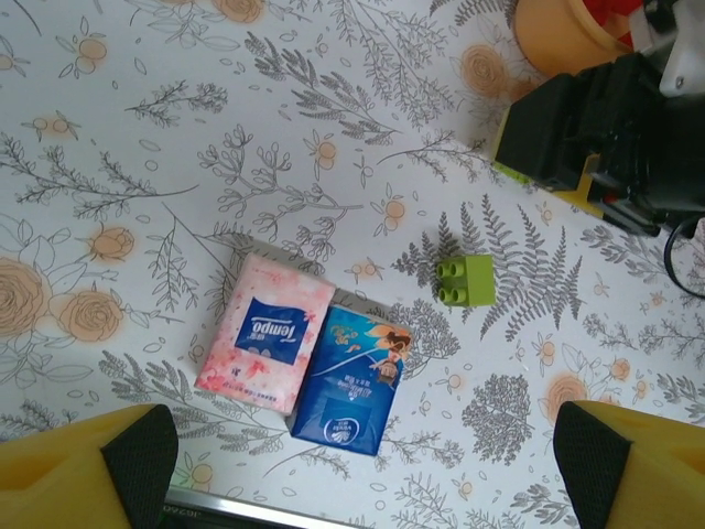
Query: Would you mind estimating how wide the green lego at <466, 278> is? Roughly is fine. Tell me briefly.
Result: Best guess: 3 cm.
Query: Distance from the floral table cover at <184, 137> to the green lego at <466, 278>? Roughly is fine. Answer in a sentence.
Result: I get 19 cm.
